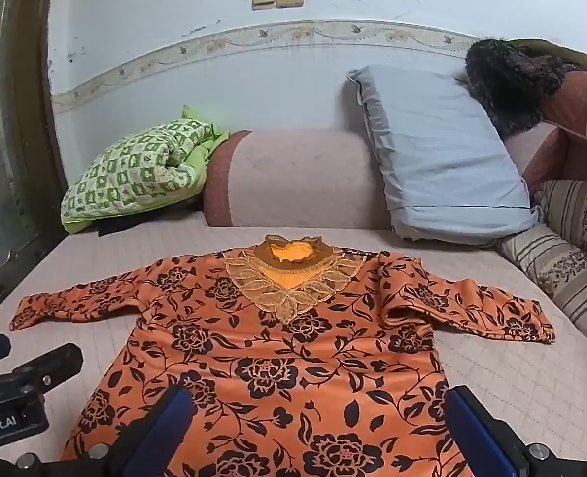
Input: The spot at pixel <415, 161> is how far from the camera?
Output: 0.598 m
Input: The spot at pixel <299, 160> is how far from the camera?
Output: 0.761 m
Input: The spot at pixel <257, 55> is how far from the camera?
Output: 0.889 m
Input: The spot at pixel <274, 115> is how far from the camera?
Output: 0.968 m
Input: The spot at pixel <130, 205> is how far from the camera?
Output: 0.727 m
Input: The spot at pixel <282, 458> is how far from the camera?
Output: 0.235 m
